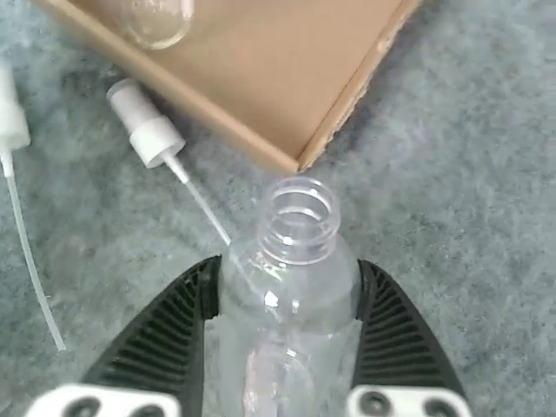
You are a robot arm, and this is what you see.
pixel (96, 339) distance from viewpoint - 8.3 inches.
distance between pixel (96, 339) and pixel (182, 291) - 5.2 inches.
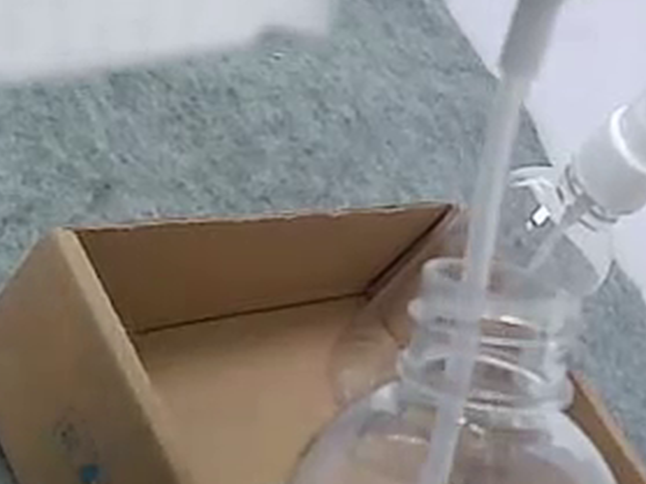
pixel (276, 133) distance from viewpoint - 14.8 inches.
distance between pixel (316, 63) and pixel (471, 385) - 12.0 inches.
